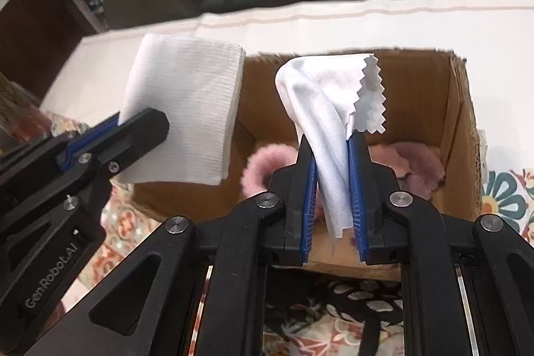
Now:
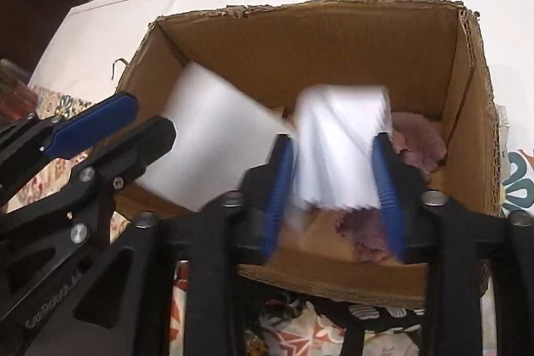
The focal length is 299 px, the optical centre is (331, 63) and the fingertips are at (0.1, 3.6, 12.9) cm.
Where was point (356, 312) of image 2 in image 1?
[373, 306]
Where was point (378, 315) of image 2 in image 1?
[391, 308]
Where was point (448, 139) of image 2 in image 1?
[446, 162]
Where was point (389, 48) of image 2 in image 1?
[395, 88]
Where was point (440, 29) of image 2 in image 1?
[436, 73]
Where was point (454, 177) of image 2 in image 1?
[451, 195]
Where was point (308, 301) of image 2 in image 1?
[329, 303]
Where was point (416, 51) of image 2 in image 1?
[416, 90]
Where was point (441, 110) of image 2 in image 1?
[440, 139]
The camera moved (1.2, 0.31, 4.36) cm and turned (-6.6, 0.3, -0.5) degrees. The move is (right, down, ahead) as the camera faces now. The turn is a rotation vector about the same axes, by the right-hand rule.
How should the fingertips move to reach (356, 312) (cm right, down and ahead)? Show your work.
Same point in image 1: (373, 306)
Lens distortion: noticeable, but triangulation still works here
Corrected for the turn = (373, 306) rotated by (6.6, -0.3, 0.5) degrees = (366, 254)
Shift in y = 254 - 312 = -58 px
Pixels from centre = 254 - 63 = 191 px
Depth = (focal length * move down - pixels from centre * move ahead) / shift = (299 * 0.31 - 191 * 4.36) / (-58) = (92.69 - 832.76) / (-58) = -740.07 / (-58) = 12.8 cm
Right of the camera: about 1.4 cm
Down from the camera: about 14.3 cm
From the fingertips = (right, down, depth) - fingertips = (1.4, 14.3, 12.8) - (0.1, 3.6, 12.9) = (1.3, 10.7, -0.1) cm
Would the fingertips close on that exact spot? no
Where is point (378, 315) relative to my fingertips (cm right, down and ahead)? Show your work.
Same point in image 1: (391, 308)
Lens distortion: noticeable, but triangulation still works here
Corrected for the turn = (391, 308) rotated by (6.6, -0.3, 0.5) degrees = (383, 255)
Shift in y = 255 - 315 = -60 px
Pixels from centre = 255 - 63 = 192 px
Depth = (focal length * move down - pixels from centre * move ahead) / shift = (299 * 0.31 - 192 * 4.36) / (-60) = (92.69 - 837.12) / (-60) = -744.43 / (-60) = 12.4 cm
Right of the camera: about 2.6 cm
Down from the camera: about 14.3 cm
From the fingertips = (right, down, depth) - fingertips = (2.6, 14.3, 12.4) - (0.1, 3.6, 12.9) = (2.5, 10.7, -0.5) cm
Would the fingertips close on that exact spot? no
